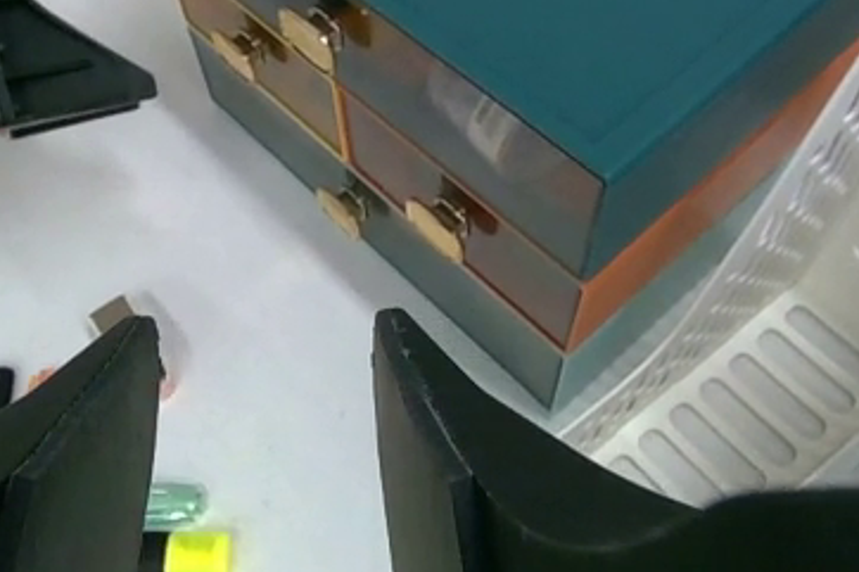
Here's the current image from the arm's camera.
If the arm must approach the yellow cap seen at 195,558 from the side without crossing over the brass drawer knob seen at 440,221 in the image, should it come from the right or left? Left.
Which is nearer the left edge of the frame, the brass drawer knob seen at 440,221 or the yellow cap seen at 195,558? The yellow cap.
